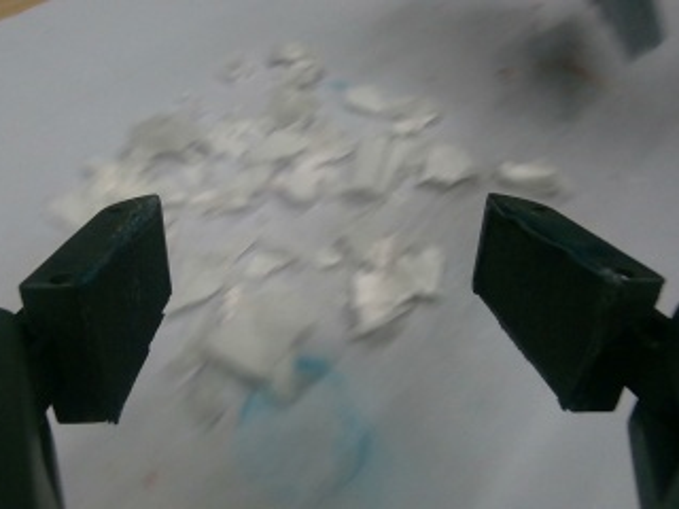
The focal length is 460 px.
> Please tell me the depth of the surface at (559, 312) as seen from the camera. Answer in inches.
I'd say 3.4 in.
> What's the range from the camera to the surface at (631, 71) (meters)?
Roughly 0.306 m.
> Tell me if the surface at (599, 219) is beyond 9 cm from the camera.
yep
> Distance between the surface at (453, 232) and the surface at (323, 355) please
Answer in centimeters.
It's about 8.6 cm.
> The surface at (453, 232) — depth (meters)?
That's 0.217 m.
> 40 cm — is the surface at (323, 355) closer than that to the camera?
yep
